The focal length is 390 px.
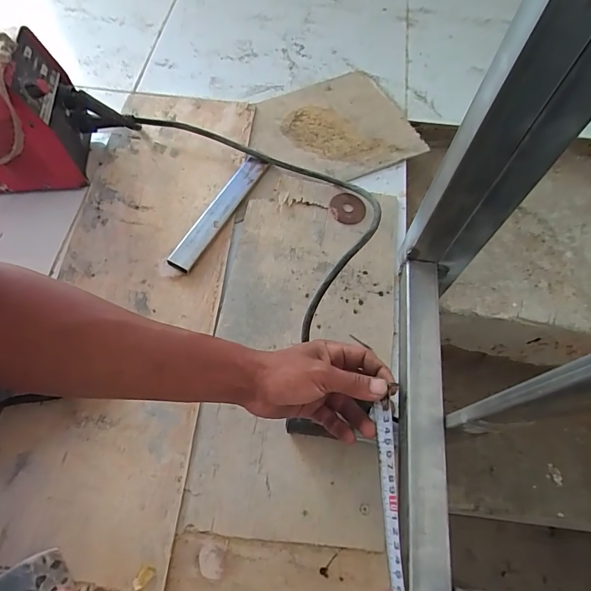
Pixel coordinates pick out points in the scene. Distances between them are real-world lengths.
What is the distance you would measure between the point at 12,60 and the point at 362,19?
27.03 inches

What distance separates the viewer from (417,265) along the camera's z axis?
0.43 metres

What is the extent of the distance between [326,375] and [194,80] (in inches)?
25.82

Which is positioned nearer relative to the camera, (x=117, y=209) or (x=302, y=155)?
(x=117, y=209)

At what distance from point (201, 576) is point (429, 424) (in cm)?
28.0

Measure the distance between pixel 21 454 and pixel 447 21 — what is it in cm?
104.9

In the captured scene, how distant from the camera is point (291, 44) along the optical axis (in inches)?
30.87

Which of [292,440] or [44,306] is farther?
[292,440]

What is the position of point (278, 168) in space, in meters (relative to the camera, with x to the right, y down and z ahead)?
(-0.027, -0.201, 0.620)

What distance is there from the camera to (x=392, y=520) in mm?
332

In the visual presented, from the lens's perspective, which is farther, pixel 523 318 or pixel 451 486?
pixel 451 486

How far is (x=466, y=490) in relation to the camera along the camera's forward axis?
0.68 meters

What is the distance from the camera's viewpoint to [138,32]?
0.80m

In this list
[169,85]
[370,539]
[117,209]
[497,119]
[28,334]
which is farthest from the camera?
[169,85]

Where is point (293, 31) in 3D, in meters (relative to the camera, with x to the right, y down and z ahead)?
(-0.005, -0.536, 0.796)

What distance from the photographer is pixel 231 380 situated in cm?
35.3

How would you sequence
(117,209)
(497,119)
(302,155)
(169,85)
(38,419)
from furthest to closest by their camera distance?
(169,85), (302,155), (117,209), (38,419), (497,119)

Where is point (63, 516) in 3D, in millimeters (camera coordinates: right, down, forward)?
(-248, 235, 417)

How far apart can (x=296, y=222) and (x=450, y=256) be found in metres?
0.24

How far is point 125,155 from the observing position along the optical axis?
634 millimetres

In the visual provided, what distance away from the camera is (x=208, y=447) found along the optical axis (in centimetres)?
44.6

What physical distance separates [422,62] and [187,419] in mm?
798

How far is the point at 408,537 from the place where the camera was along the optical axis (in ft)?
1.03
